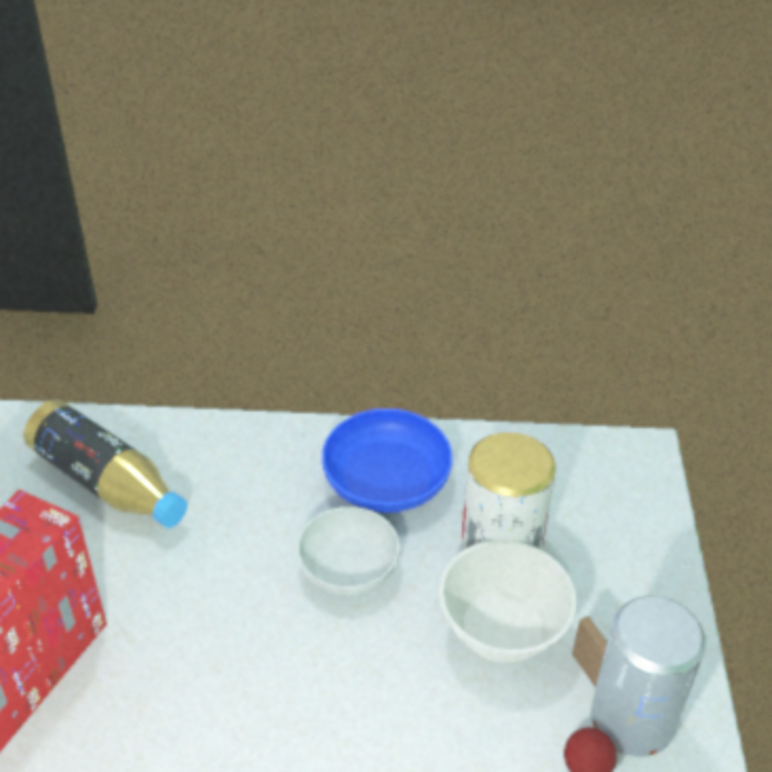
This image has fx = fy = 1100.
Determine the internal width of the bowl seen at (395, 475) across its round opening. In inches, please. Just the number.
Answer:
4.6
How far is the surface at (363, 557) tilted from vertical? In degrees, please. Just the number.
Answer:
90
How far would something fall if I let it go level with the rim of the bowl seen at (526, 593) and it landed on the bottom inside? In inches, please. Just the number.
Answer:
1.7
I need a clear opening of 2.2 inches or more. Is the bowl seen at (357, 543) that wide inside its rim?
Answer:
yep
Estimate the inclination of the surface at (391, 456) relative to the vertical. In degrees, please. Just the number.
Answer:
90
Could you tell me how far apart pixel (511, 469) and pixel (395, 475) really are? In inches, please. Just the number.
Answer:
6.4
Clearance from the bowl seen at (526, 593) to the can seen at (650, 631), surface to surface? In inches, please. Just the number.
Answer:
1.5
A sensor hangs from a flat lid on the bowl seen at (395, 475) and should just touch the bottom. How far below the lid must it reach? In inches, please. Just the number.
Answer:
1.0
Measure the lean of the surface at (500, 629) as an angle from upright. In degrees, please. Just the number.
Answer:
90
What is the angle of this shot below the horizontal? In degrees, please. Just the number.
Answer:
43
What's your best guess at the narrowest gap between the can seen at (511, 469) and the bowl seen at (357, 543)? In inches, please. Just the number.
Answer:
2.3
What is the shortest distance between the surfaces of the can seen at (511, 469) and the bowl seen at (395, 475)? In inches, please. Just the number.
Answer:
1.2
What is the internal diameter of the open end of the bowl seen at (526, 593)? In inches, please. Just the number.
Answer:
4.1
